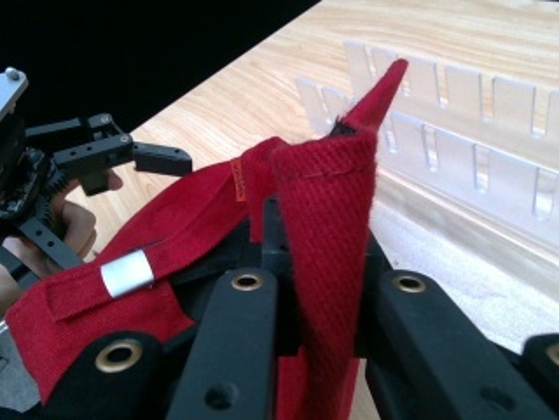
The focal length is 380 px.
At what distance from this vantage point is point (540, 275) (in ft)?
0.790

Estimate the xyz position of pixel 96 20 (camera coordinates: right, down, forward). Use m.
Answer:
(-0.461, -0.479, 0.946)

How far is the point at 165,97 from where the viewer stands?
1138 mm

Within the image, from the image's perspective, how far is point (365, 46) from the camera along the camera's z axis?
354mm

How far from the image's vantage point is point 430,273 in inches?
10.42

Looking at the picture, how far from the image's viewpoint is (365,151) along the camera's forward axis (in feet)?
0.220

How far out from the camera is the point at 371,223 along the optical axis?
30.8 centimetres

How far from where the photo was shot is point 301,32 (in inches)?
22.37

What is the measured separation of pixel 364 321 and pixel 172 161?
0.174 meters

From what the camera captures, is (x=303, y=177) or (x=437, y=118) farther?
(x=437, y=118)

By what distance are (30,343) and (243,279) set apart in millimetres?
107

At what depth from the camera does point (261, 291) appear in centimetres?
7.1

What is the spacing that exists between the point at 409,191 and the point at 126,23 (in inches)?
38.30

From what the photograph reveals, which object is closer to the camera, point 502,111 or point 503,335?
point 503,335

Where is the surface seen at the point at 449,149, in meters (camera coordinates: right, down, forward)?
(0.116, -0.041, 0.259)

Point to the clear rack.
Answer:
(516, 149)

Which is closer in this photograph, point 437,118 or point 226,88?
point 437,118
